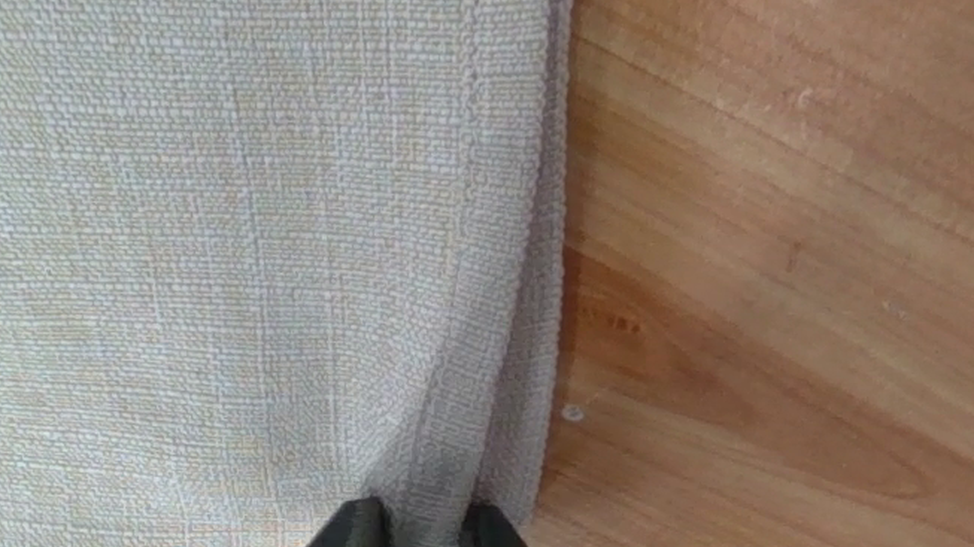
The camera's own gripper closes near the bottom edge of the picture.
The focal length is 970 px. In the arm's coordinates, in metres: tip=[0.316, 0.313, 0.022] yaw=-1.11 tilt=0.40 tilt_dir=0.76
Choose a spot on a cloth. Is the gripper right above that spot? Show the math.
Cloth: pixel (23, 188)
Spot straight below the gripper: (415, 518)
Error right in the image ≈ -0.055 m
Error up in the image ≈ 0.051 m
Image right, in the arm's axes = (cos(yaw), sin(yaw)) = (cos(-1.11), sin(-1.11)) = (0.445, -0.896)
Image up, in the arm's axes = (-sin(yaw), cos(yaw)) = (0.896, 0.445)
Move = error right · image right + error up · image up = -0.055 · (0.445, -0.896) + 0.051 · (0.896, 0.445) = (0.021, 0.072) m
Target = tip + move = (0.316, 0.313) + (0.021, 0.072) = (0.337, 0.385) m
Distance to move = √(0.021² + 0.072²) = 0.075 m
Lined up (within 0.02 m)? 0.075 ≥ 0.02, so no
